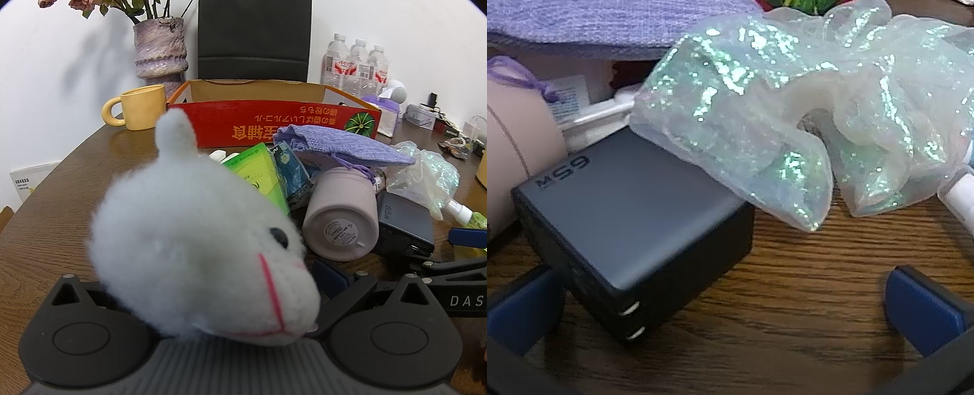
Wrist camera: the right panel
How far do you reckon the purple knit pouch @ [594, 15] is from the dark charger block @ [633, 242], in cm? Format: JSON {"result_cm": 9.6}
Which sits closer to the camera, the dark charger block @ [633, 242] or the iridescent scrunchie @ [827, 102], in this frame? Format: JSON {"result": "dark charger block"}
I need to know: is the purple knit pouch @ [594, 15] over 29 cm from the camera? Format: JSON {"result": false}
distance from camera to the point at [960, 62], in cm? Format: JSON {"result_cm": 17.7}
